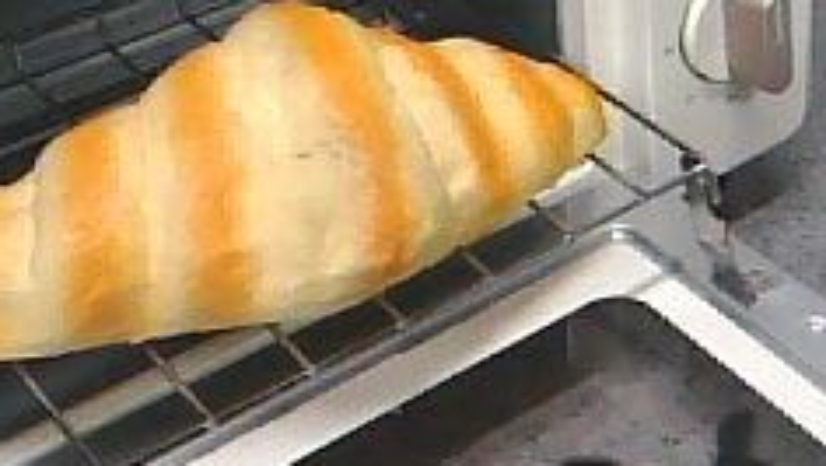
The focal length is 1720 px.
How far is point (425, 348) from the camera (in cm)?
41.4
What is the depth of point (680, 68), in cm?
46.3
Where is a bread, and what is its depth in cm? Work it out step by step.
Position in the image: (316, 155)
Edge pixels: (167, 72), (304, 321)
Apparent span = √((304 − 167)² + (321 − 72)²) = 284 px
Real span ≈ 6.0 cm
Distance = focal length × real span ÷ apparent span = 1720 × 6.0 ÷ 284 = 36.3 cm
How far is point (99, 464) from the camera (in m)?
0.38
